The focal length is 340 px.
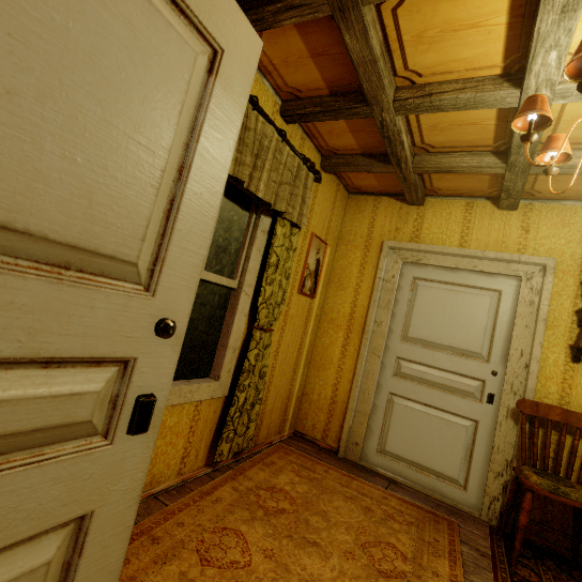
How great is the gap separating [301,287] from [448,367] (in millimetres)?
1637

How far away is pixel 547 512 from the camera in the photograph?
292 cm

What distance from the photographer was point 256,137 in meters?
2.15

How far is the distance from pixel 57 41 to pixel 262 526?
2.49 meters

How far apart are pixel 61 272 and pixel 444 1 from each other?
200 cm

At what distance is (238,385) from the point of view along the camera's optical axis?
2.65 meters

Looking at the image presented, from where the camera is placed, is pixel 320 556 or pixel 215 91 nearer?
pixel 215 91

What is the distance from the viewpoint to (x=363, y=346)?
373cm

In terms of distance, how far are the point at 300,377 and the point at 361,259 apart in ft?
4.92

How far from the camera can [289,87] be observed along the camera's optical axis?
95.9 inches

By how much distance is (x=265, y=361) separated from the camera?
2907 mm

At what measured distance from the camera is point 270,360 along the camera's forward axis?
3202mm

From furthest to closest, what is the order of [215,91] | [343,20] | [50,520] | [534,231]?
[534,231], [343,20], [215,91], [50,520]

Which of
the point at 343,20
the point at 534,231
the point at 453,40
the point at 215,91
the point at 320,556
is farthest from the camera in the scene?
the point at 534,231

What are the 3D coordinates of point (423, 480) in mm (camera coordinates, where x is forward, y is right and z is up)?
(3384, 1247, -1794)

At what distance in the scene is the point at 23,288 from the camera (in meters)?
0.60

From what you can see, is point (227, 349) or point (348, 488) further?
point (348, 488)

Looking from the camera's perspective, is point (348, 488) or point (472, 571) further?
point (348, 488)

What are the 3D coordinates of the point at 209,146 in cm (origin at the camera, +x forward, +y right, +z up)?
(92, -23, 40)

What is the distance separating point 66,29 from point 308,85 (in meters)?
2.12

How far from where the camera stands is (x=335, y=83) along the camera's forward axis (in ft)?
7.54

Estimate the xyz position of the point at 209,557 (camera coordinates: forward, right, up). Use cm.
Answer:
(182, -42, -137)

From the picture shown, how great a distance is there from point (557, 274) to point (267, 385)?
2.79 meters
